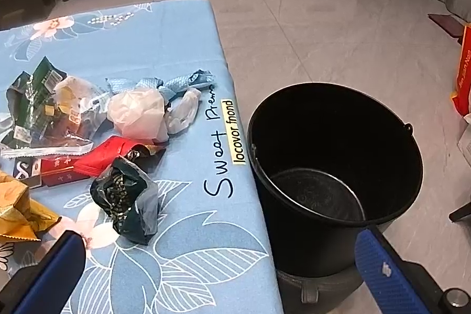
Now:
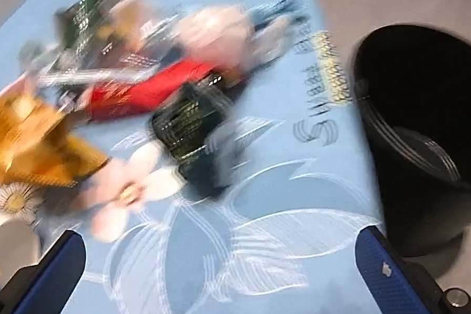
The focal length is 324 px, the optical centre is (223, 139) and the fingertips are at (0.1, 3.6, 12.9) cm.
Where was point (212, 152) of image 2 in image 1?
[140, 210]
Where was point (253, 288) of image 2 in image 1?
[179, 307]
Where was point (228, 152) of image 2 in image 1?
[152, 209]
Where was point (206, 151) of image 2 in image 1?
[135, 210]
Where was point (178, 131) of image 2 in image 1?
[112, 197]
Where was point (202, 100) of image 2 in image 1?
[129, 173]
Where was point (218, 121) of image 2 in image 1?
[141, 188]
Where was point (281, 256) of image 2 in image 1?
[198, 283]
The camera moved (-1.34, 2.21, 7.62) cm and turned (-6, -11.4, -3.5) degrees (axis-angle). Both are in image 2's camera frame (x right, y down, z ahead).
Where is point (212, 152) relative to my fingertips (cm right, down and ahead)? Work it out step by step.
In image 1: (140, 210)
Lens distortion: too large to triangulate
Estimated depth ≈ 20.0 cm
Right of the camera = (x - centre x) × depth / focal length = (212 - 223) × 20.0 / 324 = -0.7 cm
Down from the camera = (y - centre y) × depth / focal length = (152 - 139) × 20.0 / 324 = 0.8 cm
From the fingertips = (right, down, depth) - fingertips = (-0.7, 0.8, 20.0) - (0.1, 3.6, 12.9) = (-0.8, -2.8, 7.1) cm
Is that point where the fingertips would close? no
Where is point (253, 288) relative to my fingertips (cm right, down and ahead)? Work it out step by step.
In image 1: (179, 307)
Lens distortion: too large to triangulate
Estimated depth ≈ 18.4 cm
Right of the camera ≈ 1.9 cm
Down from the camera ≈ 9.1 cm
From the fingertips = (right, down, depth) - fingertips = (1.9, 9.1, 18.4) - (0.1, 3.6, 12.9) = (1.8, 5.5, 5.5) cm
Is that point where the fingertips would close? no
